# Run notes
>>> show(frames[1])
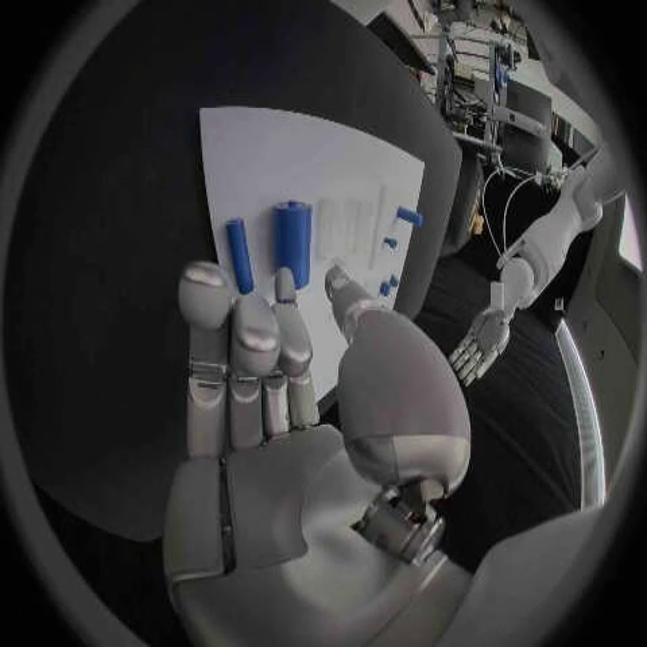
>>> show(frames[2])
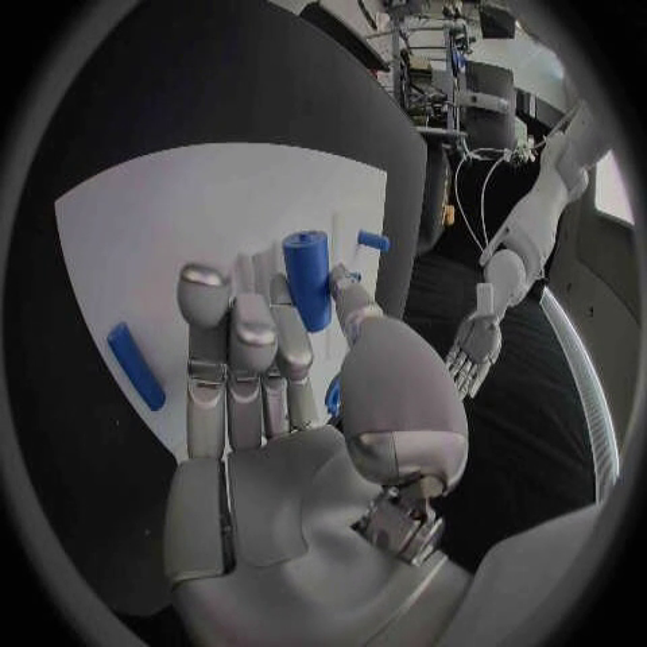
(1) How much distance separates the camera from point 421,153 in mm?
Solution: 402mm.
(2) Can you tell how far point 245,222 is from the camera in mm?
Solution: 121mm.
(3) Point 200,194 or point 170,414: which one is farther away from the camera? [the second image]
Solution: Point 170,414.
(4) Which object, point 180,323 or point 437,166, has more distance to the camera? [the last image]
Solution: Point 437,166.
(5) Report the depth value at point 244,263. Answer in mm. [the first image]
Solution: 132mm.
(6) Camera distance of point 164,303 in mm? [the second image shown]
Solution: 93mm.
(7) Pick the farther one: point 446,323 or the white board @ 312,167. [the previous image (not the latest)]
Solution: Point 446,323.
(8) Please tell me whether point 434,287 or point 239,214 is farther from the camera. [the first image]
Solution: Point 434,287.
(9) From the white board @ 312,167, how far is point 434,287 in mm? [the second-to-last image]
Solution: 2085mm.
